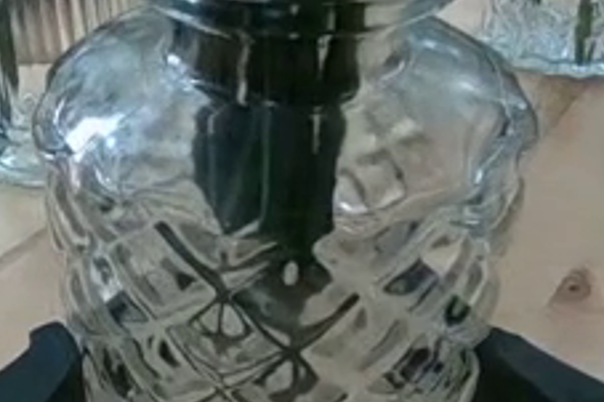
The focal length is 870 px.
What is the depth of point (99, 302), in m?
0.096
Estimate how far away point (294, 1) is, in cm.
7.6
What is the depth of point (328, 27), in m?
0.077
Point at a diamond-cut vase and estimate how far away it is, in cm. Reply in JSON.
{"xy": [272, 318], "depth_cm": 8.7}
